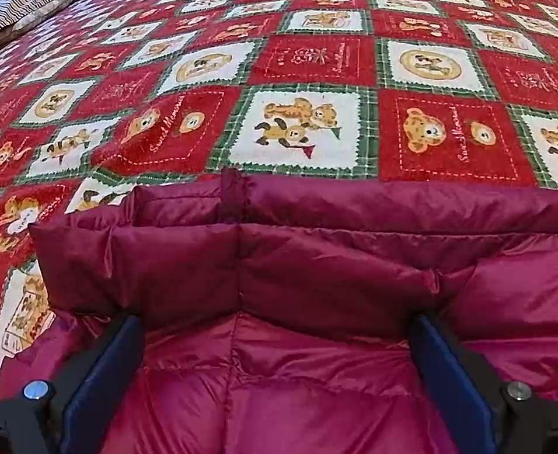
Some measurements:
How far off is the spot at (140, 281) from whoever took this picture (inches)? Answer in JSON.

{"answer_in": 4.0}

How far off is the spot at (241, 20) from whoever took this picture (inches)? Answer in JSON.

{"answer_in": 14.7}

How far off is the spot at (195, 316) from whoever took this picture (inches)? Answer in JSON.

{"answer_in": 4.2}

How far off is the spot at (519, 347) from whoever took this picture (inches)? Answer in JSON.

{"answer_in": 3.4}

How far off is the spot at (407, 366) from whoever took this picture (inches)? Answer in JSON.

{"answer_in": 3.9}

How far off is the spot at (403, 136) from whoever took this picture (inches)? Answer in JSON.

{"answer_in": 7.9}

